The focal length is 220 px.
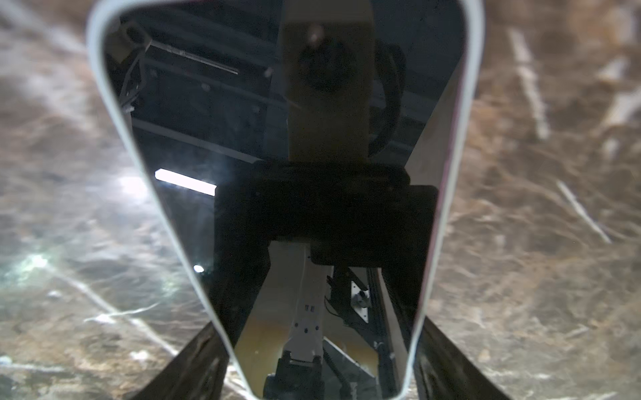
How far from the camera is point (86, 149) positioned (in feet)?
0.196

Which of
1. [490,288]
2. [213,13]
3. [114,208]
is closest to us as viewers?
[213,13]

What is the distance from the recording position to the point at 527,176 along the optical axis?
0.224 ft

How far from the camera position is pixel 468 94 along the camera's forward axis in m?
0.057

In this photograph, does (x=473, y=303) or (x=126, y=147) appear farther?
(x=473, y=303)

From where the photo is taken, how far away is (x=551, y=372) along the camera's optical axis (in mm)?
126

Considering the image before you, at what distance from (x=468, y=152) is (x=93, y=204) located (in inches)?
4.41

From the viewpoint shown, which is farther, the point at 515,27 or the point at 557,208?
the point at 557,208

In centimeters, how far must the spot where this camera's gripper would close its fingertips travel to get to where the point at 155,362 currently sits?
8.3

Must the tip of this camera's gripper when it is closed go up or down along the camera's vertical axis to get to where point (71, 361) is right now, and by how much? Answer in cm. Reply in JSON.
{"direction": "down", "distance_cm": 2.1}

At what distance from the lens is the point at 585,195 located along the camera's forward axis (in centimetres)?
7.2

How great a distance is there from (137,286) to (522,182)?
13.7 cm

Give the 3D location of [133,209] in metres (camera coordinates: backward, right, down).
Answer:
(-0.069, -0.057, 0.003)

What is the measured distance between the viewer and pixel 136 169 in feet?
0.206

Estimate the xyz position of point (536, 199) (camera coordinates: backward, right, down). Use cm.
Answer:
(-7.2, 7.0, 0.0)

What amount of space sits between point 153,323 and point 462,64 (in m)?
0.138

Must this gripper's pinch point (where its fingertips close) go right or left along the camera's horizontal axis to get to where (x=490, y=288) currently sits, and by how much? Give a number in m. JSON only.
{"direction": "right", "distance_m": 0.070}

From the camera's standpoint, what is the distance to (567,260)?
8.6cm

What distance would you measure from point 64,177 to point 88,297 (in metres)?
0.050

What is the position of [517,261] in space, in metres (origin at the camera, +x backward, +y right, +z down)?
(-0.085, 0.075, 0.023)

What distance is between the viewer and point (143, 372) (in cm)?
11.2

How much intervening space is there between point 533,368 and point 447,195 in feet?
0.425

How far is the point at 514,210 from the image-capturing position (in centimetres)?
7.4

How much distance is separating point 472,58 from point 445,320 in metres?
0.097

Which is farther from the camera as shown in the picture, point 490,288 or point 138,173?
point 490,288

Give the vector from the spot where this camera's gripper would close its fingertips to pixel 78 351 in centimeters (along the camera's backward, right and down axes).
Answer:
(-0.7, -10.9, 1.5)

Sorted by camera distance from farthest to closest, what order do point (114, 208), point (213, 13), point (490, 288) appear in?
point (490, 288) → point (114, 208) → point (213, 13)
